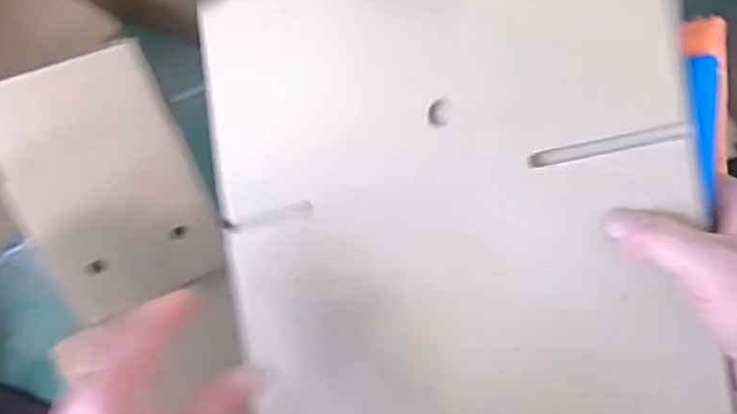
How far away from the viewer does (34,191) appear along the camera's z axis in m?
0.740

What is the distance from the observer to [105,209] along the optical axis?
2.512 feet

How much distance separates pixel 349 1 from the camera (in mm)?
440

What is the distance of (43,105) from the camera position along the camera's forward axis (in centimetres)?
72.7

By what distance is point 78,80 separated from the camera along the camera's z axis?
0.733 m

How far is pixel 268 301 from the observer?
0.498 m

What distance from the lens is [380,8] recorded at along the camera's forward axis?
42.6 centimetres

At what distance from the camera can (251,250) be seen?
1.674 ft

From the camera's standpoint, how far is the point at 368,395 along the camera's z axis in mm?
446
